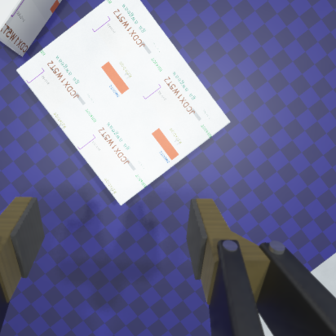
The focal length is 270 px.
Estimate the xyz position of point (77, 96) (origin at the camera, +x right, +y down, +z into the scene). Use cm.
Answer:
(-6.4, -5.1, 18.7)

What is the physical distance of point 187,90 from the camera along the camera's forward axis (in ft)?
0.642

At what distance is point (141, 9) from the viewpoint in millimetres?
189

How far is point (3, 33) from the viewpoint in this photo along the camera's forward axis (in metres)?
0.172

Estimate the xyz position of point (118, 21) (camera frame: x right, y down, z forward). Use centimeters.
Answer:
(-3.5, -10.3, 18.8)

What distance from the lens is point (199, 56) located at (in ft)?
0.741

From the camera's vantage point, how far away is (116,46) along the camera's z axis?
0.618 ft

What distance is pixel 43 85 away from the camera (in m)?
0.183

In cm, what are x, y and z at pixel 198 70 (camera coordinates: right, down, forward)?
(2.4, -8.0, 22.6)

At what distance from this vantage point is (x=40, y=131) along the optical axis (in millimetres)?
213

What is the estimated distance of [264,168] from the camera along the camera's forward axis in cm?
23.7

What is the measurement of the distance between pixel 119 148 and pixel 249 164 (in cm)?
11.0

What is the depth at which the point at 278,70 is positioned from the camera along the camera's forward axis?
23.4cm
